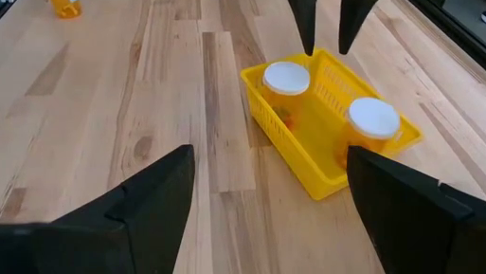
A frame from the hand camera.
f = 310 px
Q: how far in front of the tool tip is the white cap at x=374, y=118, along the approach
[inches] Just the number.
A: 5.9
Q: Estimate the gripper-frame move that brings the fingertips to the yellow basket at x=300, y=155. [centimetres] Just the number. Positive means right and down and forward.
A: 3.5, 7.6, 13.3
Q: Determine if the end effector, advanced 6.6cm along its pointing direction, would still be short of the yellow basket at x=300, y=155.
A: yes
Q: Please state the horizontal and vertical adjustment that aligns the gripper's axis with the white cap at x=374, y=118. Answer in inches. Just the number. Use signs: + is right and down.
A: 4.0, 1.9
